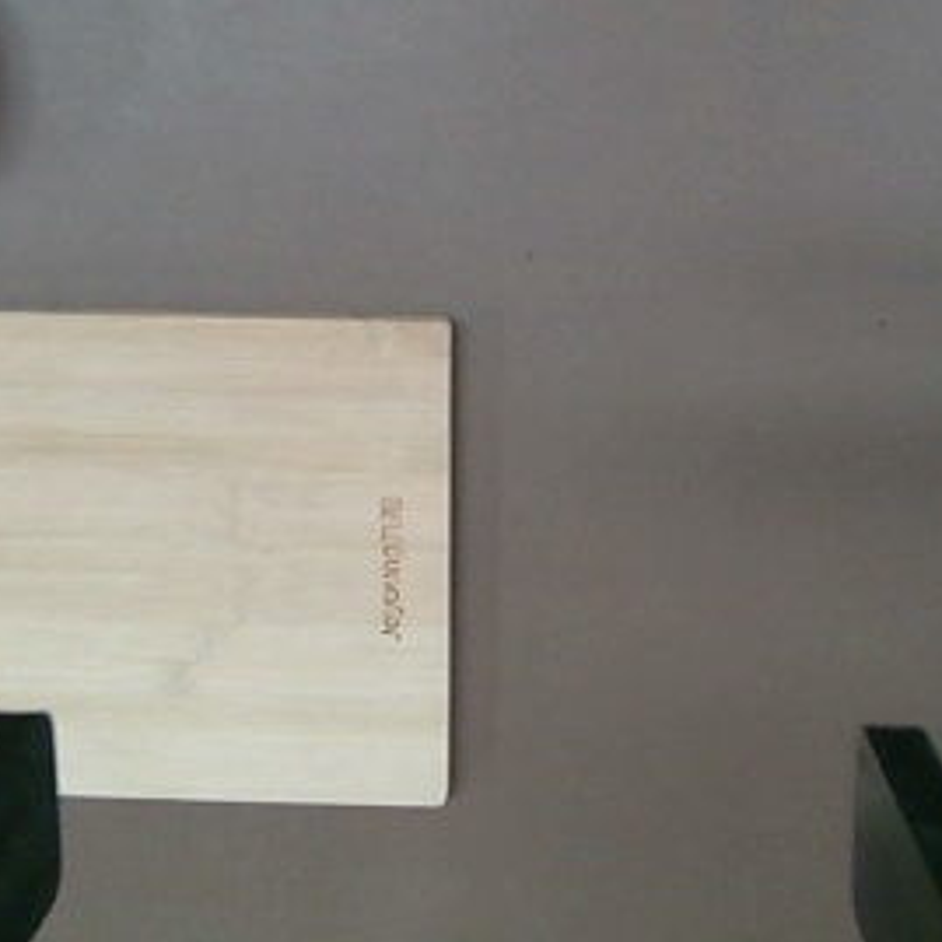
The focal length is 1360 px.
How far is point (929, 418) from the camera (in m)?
0.639
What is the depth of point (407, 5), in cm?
61.5
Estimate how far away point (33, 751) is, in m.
0.145
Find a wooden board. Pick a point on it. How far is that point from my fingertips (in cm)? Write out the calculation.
Where the fingertips would meet: pixel (457, 801), depth ~ 16.4 cm
Wooden board: pixel (169, 520), depth ~ 63.7 cm
Forward = object depth - fingertip depth = 63.7 - 16.4 = 47.3 cm
Right of the fingertips ~ -16.5 cm
Down from the fingertips ~ 4.7 cm
Distance = sqrt(forward**2 + right**2 + down**2) = sqrt(47.3**2 + (-16.5)**2 + 4.7**2) = 50.3 cm
